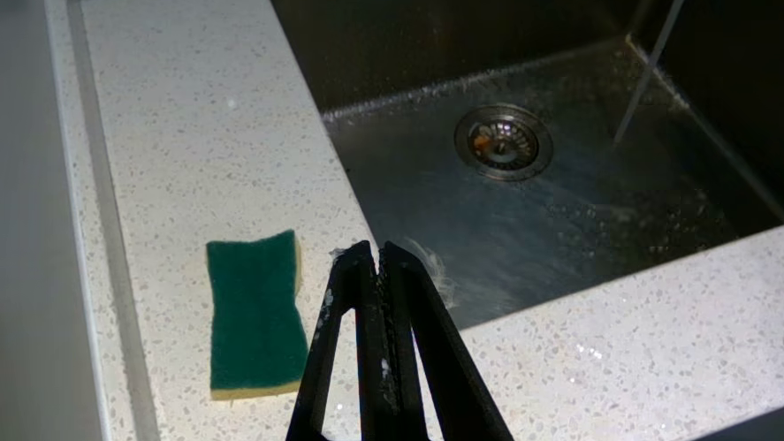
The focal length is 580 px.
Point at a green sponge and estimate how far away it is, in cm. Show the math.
Position in the image: (258, 353)
Endpoints: (213, 319), (297, 311)
Span in pixels = sqrt((297 - 213)^2 + (319 - 311)^2) = 84 px
Physical span: about 5.1 cm
Depth = focal length * physical span / span in pixels = 580 * 5.1 / 84 = 35.2 cm
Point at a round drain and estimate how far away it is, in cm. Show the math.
Position in the image: (501, 139)
Endpoints: (455, 142), (551, 142)
Span in pixels = 551 - 455 = 96 px
Physical span: about 11.8 cm
Depth = focal length * physical span / span in pixels = 580 * 11.8 / 96 = 71.3 cm
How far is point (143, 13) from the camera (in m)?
0.474
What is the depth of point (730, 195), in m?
0.666
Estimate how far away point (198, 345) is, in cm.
34.0
